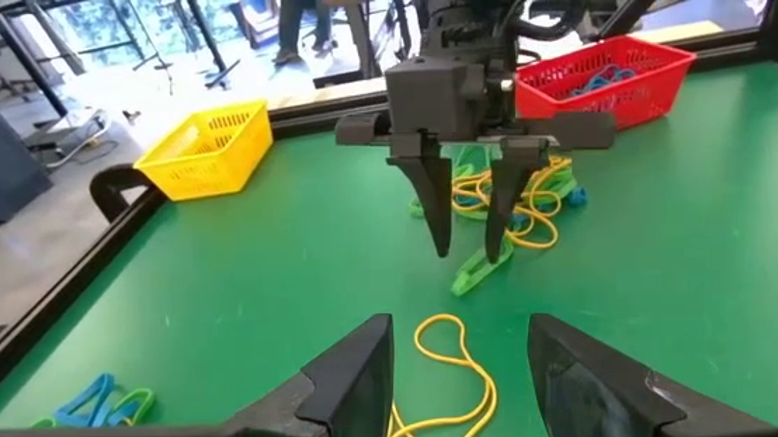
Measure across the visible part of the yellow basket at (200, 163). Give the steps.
Physical size ≈ 16.2 cm
Opposite edges: (137, 167), (272, 140)
Apparent size = √((272 - 137)² + (167 - 140)²) = 138 px
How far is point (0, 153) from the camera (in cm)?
275.4
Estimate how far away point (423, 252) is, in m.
0.371
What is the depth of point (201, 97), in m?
3.519
